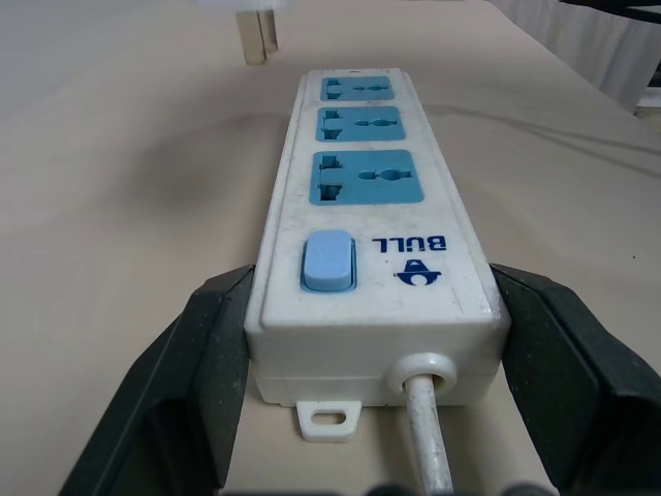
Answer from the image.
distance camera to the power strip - 9.0 cm
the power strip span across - 5.9 cm
